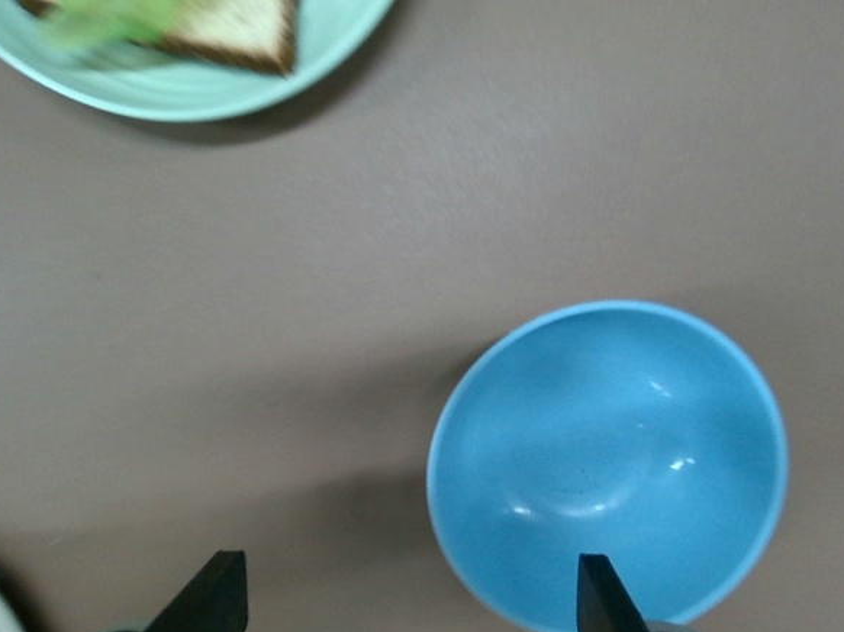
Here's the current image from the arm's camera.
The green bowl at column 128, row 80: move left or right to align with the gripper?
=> Right
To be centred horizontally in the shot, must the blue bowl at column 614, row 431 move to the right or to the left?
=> Left
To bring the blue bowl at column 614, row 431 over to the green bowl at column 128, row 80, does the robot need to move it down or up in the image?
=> Up
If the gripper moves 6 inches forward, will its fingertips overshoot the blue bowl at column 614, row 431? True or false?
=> True
